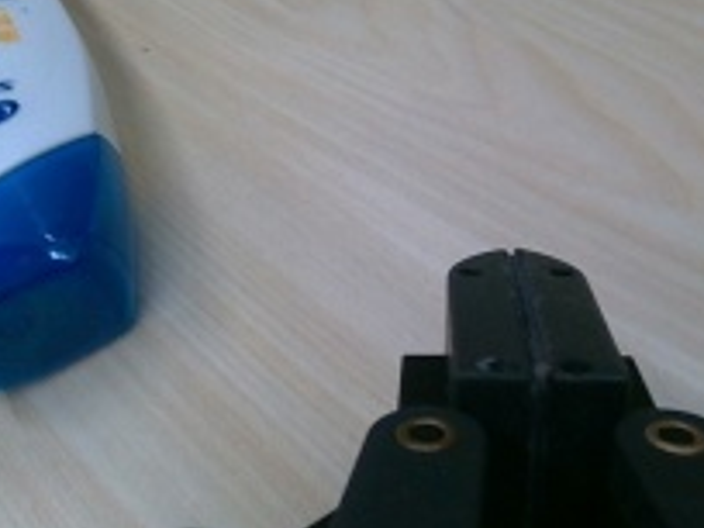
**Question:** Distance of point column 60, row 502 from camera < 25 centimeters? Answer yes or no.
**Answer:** yes

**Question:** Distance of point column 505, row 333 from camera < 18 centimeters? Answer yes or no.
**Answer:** yes

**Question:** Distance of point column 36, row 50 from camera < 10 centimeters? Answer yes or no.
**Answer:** no

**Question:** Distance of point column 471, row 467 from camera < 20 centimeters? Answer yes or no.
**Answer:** yes

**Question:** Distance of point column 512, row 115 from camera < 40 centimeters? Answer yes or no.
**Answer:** yes

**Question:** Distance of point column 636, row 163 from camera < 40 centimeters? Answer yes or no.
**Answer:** yes

